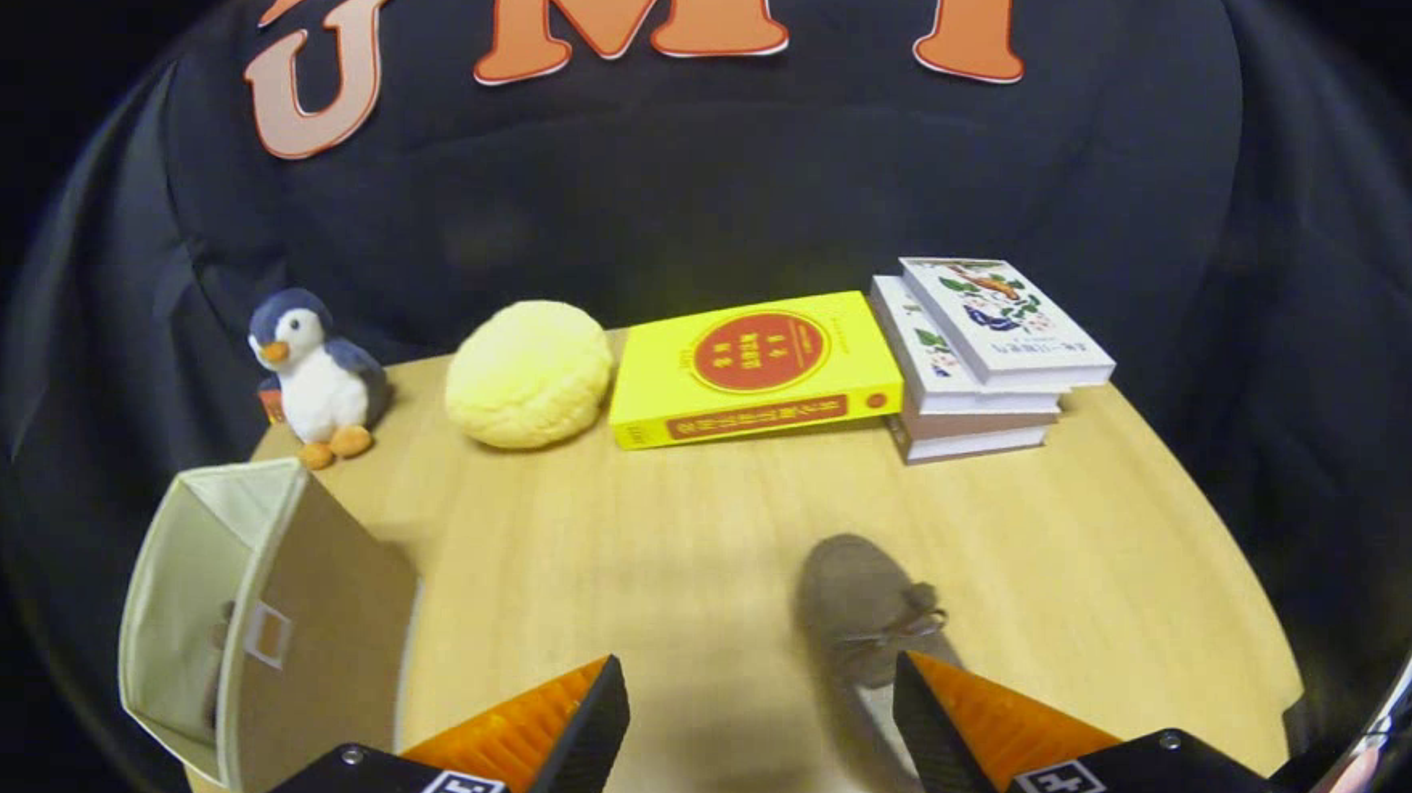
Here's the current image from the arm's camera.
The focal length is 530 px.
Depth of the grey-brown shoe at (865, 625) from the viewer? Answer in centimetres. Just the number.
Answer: 27.8
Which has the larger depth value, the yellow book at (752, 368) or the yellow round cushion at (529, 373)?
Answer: yellow book
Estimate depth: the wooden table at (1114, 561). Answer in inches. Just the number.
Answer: 14.6
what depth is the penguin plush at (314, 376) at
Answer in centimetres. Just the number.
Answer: 41.6
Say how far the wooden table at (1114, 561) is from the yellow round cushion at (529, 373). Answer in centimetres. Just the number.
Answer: 53.9
